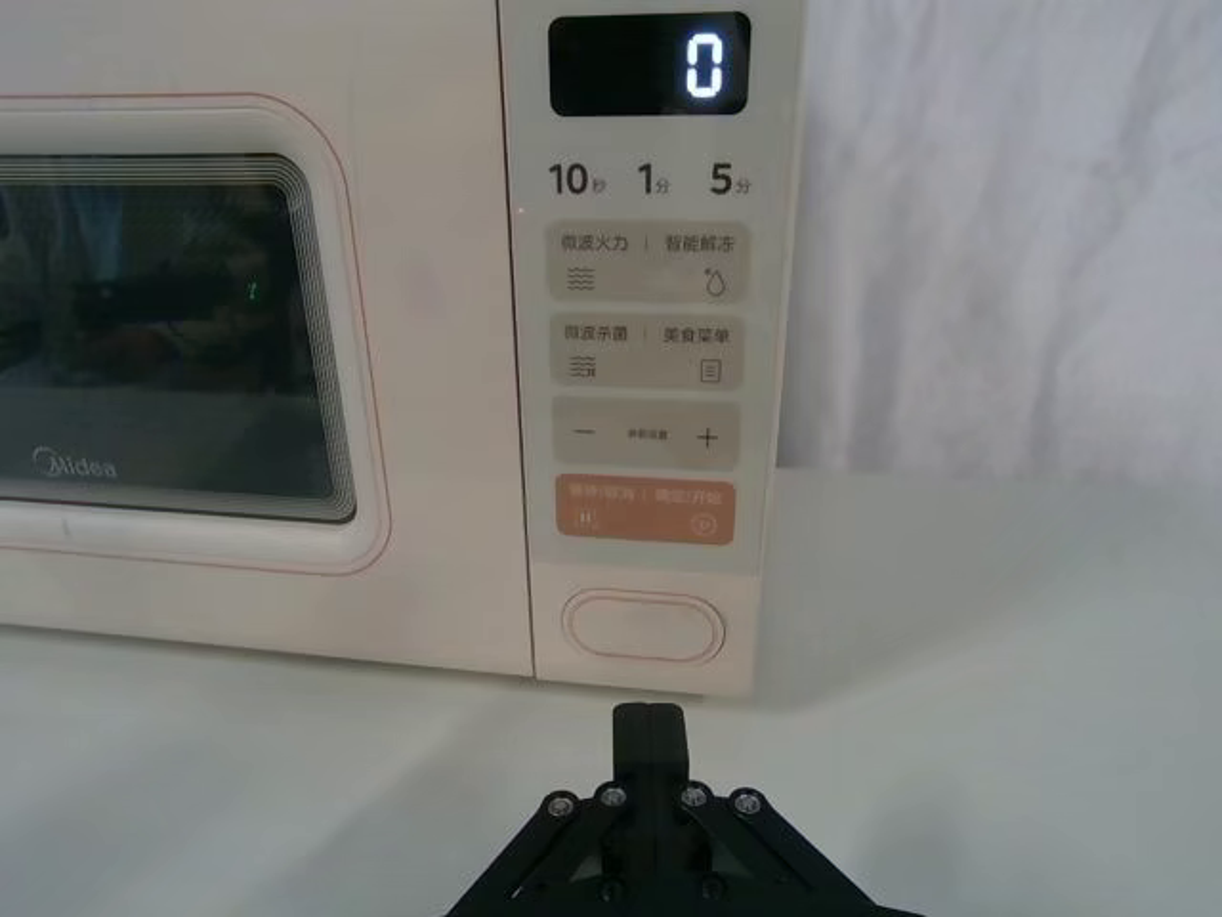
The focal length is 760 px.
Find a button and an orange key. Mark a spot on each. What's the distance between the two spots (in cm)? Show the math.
Button: pixel (642, 629), depth ≈ 26.6 cm
Orange key: pixel (646, 511), depth ≈ 24.6 cm
Offset in the image plane ≈ 4.3 cm
Depth offset = 26.6 - 24.6 = 2.0 cm
Distance = sqrt(offset in the image plane^2 + depth offset^2) = sqrt(4.3^2 + 2.0^2) = 4.7 cm
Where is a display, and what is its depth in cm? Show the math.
Position in the image: (652, 63)
Edge pixels: (548, 63), (749, 63)
Apparent span = 749 - 548 = 201 px
Real span ≈ 5.2 cm
Depth = focal length * real span / apparent span = 760 * 5.2 / 201 = 19.7 cm
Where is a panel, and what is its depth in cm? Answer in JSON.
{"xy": [646, 342], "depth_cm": 22.4}
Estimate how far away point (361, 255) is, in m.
0.229
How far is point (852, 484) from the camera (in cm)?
47.2
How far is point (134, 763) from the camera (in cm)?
26.1
